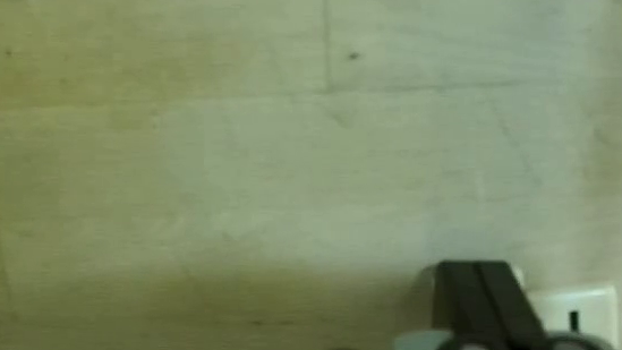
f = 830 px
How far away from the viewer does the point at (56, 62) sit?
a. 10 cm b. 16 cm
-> b. 16 cm
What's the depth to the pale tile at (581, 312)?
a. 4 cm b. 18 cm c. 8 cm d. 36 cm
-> b. 18 cm
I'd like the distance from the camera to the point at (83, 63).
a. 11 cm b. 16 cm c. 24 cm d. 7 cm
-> b. 16 cm
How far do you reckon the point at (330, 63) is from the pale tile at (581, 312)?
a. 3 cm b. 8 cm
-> b. 8 cm
